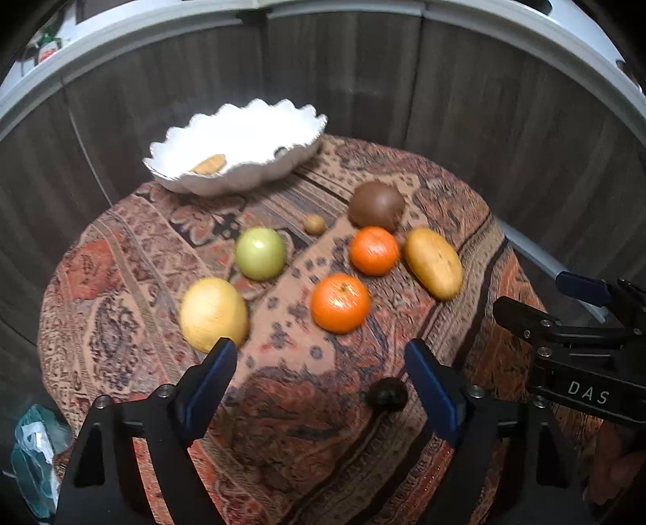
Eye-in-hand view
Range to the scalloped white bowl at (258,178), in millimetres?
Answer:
Somewhere near 275 mm.
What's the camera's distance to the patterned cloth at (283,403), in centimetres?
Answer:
16.6 cm from the camera.
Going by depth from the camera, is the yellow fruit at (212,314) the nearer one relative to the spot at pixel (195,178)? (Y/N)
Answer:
Y
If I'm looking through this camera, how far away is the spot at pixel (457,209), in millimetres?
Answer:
I'd say 299 mm.
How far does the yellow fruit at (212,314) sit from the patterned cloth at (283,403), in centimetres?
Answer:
The distance is about 8.3 cm.
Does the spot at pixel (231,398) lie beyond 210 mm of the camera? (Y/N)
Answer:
N
